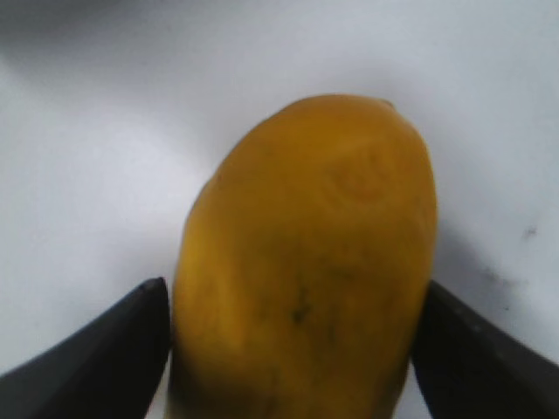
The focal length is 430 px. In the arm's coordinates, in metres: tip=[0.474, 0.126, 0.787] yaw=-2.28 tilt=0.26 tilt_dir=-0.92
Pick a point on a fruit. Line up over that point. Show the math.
Fruit: at (293, 301)
Where the gripper would land: (289, 313)
Offset right in the image ≈ -0.002 m
Offset up in the image ≈ 0.017 m
Image right, in the arm's axes = (cos(yaw), sin(yaw)) = (cos(-2.28), sin(-2.28)) = (-0.651, -0.759)
Image up, in the arm's axes = (-sin(yaw), cos(yaw)) = (0.759, -0.651)
Move = offset right · image right + offset up · image up = -0.002 · (-0.651, -0.759) + 0.017 · (0.759, -0.651) = (0.014, -0.010) m
Goal = tip + move = (0.474, 0.126) + (0.014, -0.010) = (0.488, 0.116) m
Length of the move = √(0.014² + (-0.010)²) = 0.017 m
Lined up to begin with (within 0.02 m)? 0.017 < 0.02, so yes
